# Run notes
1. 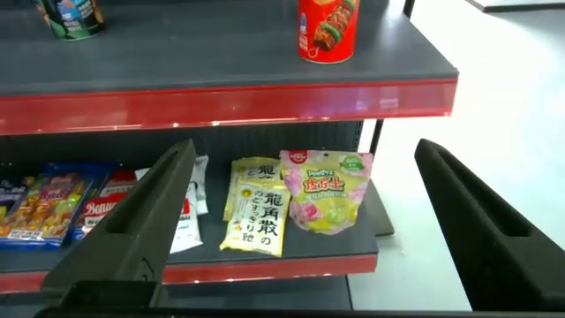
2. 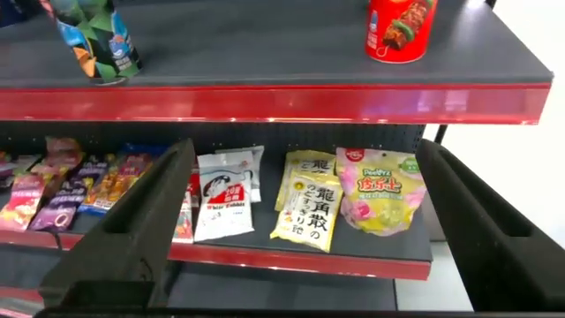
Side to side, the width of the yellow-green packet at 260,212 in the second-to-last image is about 11.8 cm.
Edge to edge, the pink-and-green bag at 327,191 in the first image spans 15.2 cm.
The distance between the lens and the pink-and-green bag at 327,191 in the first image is 58.3 cm.
